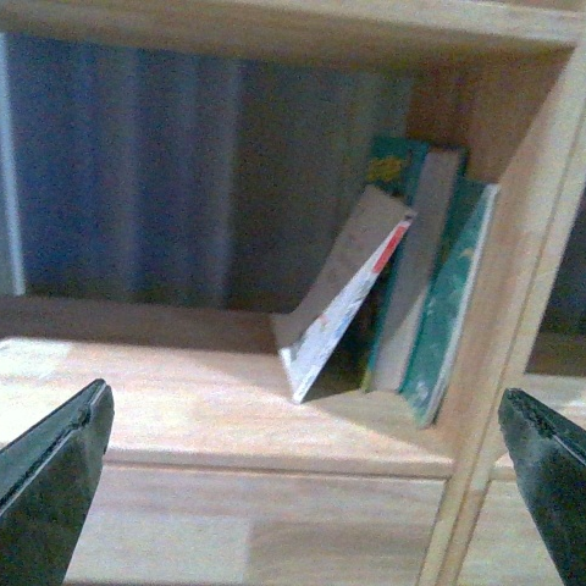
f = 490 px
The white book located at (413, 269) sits 380 mm from the gripper's fingertips.
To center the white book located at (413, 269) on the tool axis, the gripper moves 133 mm right and 134 mm down.
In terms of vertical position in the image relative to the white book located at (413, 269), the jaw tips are further down.
